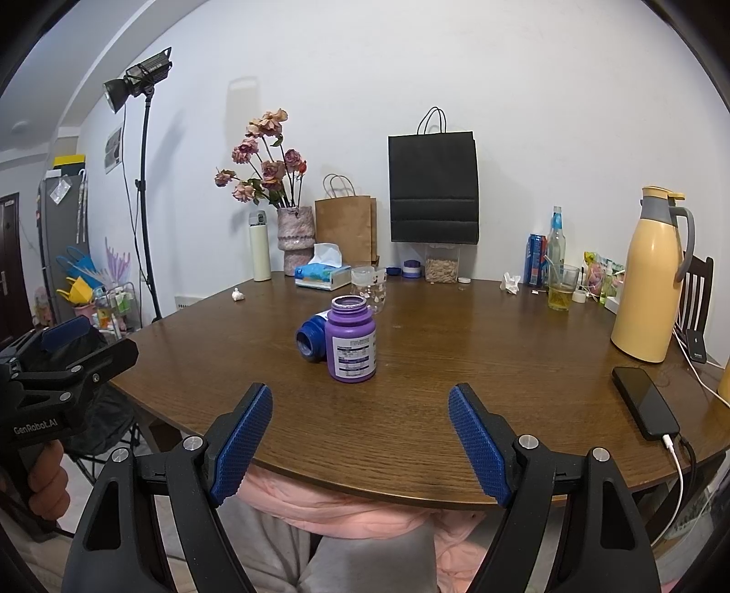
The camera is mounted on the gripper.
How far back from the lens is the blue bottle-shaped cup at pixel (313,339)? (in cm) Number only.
36.2
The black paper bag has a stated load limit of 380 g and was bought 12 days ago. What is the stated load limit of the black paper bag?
The black paper bag's stated load limit is 380 g.
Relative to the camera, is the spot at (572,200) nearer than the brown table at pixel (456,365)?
No
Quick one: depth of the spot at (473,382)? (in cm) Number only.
32.4
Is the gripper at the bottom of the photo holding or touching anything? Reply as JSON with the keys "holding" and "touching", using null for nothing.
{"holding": null, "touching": null}
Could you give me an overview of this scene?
A dark gripper with two blue-padded jaws is open in front of a large brown wooden table in a white-walled room. Various items sit on the table, including small bottles, a vase of flowers, paper bags, a tissue pack, a yellow jug and a phone. A lamp on a tall stand is at the left, and part of another gripper held by a hand is visible there too.
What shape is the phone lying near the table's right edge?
It is a flat rectangle with rounded corners.
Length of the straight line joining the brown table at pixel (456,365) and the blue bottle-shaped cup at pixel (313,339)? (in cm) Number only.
19.7
